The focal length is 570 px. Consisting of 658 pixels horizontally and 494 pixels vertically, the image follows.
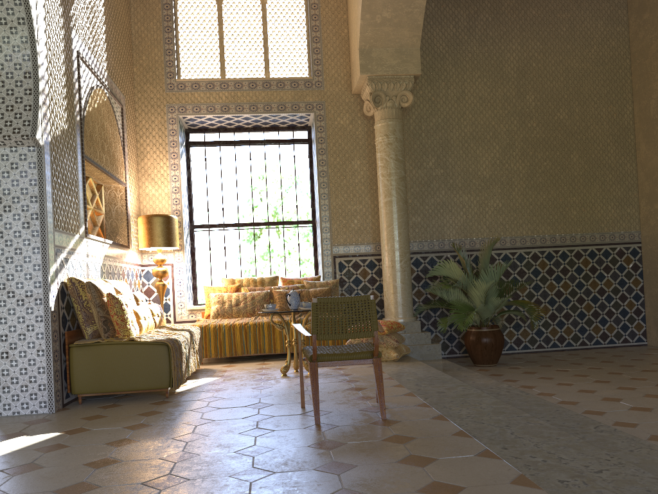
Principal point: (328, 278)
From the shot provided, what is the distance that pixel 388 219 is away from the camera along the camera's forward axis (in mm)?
11215

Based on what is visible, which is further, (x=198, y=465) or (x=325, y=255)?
(x=325, y=255)

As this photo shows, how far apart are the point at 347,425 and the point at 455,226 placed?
780 centimetres

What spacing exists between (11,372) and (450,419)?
495cm

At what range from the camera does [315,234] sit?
1290cm

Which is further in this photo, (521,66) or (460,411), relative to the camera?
(521,66)

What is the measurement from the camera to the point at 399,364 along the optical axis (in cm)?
916

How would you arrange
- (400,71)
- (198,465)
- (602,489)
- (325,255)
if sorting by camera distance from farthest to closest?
1. (325,255)
2. (400,71)
3. (198,465)
4. (602,489)

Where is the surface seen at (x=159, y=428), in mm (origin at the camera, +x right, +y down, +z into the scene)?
(-1658, 1467, 5572)

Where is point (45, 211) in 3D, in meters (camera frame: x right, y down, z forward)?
(-3.28, -0.78, 6.60)

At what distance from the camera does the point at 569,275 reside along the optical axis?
1249cm

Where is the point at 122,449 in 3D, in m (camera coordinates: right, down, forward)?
(-1.77, 1.46, 4.88)

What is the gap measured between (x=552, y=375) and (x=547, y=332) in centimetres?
318

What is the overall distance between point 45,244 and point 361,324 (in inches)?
151

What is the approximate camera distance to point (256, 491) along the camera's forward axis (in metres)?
3.70

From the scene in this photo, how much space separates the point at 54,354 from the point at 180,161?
237 inches

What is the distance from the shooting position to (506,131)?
12.4 meters

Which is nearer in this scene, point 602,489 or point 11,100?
point 602,489

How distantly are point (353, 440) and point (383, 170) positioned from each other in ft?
24.4

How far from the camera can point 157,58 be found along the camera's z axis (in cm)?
1169

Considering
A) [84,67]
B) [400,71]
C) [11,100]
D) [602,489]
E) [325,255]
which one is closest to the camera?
[602,489]

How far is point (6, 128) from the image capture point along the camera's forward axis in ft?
21.2

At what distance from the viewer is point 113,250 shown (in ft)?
31.1
